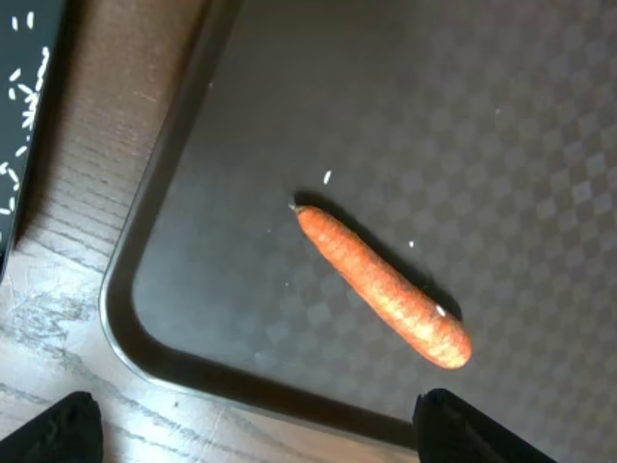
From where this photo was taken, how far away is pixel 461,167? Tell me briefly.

About 27.9 centimeters from the camera.

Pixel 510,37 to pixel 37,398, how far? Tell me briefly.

The distance is about 31.8 centimeters.

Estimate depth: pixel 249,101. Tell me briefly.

23.9 centimeters or so.

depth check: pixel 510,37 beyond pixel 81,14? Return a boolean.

true

